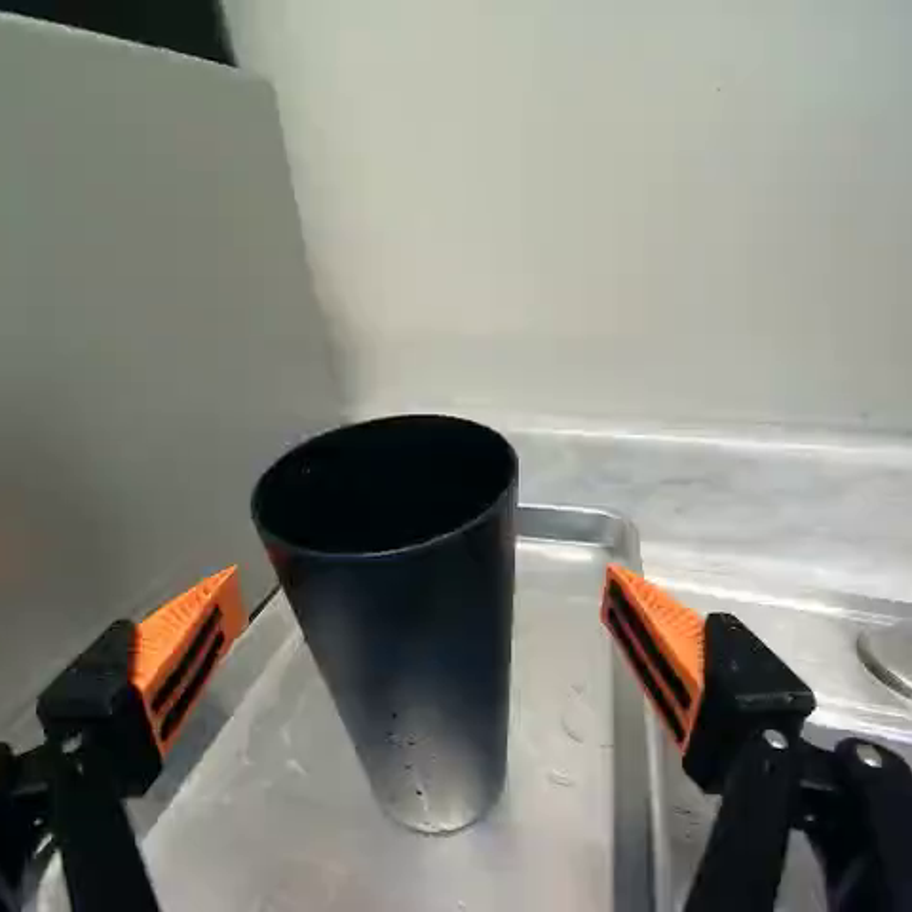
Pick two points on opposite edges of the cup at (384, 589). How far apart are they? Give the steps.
Actual span ~ 17.1 cm
Edges: (384, 418), (384, 810)
Apparent span = 810 - 418 = 392 px
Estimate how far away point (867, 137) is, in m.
0.231
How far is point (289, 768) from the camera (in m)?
0.234
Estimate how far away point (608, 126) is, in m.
0.269
